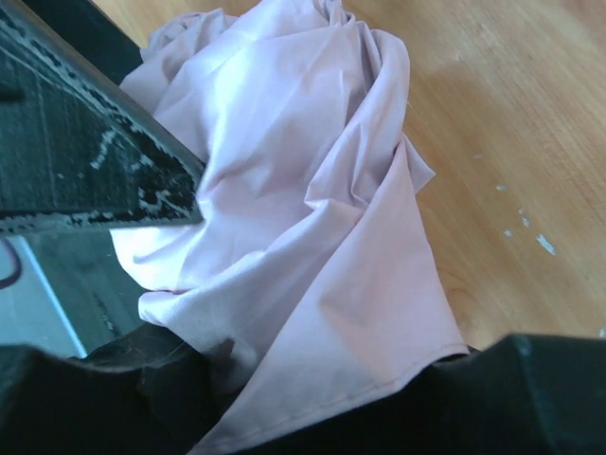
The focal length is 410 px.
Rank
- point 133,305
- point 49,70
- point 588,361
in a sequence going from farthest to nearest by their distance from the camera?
1. point 133,305
2. point 49,70
3. point 588,361

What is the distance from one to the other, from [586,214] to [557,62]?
5.4 cm

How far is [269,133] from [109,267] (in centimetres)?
25.8

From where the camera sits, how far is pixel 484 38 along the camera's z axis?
0.149 metres

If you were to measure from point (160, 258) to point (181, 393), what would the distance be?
32mm

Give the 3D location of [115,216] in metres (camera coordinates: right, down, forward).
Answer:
(-0.035, -0.002, 0.075)

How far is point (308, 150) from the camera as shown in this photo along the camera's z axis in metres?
0.079

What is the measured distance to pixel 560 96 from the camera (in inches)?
5.58

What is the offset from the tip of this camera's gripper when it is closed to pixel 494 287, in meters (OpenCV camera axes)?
(0.088, 0.007, 0.018)

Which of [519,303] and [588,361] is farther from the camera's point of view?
[519,303]

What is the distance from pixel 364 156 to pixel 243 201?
26 mm

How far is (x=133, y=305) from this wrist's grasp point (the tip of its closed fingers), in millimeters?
178

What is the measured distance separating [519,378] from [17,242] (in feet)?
1.348

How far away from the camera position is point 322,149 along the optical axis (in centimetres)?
8.1

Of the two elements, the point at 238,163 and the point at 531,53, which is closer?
the point at 238,163

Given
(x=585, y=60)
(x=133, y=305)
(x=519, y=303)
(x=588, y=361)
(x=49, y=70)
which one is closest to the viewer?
(x=588, y=361)

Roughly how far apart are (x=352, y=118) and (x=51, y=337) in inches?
14.92

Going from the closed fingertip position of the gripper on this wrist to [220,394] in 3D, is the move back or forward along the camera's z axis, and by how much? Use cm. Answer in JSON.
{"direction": "back", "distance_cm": 6.0}

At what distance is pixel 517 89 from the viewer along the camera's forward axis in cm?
14.7

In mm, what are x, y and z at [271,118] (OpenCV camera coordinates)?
(-6, -21, 76)

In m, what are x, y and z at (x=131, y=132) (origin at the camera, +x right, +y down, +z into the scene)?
(-0.029, -0.016, 0.068)

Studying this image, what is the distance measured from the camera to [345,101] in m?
0.084

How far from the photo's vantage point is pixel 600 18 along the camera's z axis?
0.433 feet

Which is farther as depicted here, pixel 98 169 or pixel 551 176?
pixel 551 176

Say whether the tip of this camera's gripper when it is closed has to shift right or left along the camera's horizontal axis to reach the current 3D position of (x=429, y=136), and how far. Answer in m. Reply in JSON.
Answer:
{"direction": "right", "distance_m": 0.061}

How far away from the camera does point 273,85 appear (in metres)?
0.078

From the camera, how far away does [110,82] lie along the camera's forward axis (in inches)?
2.65
